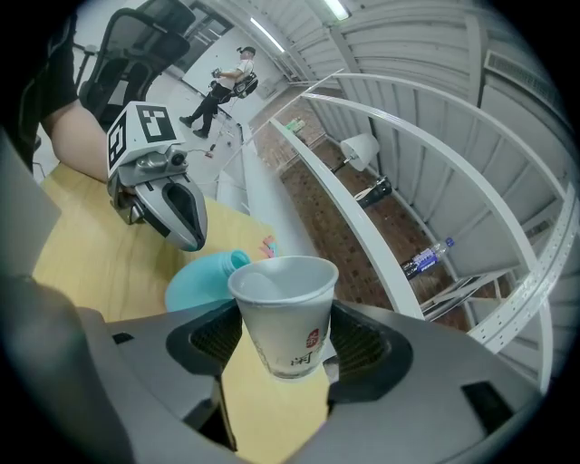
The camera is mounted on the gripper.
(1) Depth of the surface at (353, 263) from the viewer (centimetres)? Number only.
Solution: 95.3
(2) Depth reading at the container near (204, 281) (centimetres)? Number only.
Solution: 11.0
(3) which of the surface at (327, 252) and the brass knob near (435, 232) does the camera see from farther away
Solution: not in this picture
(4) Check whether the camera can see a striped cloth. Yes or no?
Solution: no
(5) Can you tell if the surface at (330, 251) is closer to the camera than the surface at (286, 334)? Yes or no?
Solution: no
